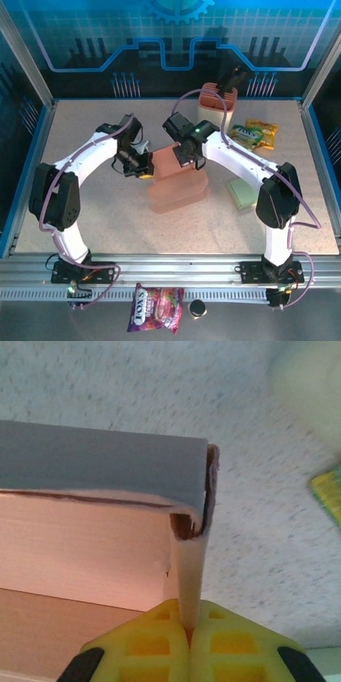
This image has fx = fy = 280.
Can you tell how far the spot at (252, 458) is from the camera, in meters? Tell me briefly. That's 0.249 m.
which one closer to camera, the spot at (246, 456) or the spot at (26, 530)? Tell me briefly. It looks like the spot at (26, 530) is nearer.
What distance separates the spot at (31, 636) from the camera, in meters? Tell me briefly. 0.134 m from the camera.
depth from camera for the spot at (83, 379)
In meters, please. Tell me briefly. Its depth is about 0.228 m.
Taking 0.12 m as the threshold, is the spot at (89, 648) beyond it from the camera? no
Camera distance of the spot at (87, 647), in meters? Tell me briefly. I'd say 0.065 m.
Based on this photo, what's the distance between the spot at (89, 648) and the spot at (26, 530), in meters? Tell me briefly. 0.075 m
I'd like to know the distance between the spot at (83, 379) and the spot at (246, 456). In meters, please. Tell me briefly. Close to 0.151 m.
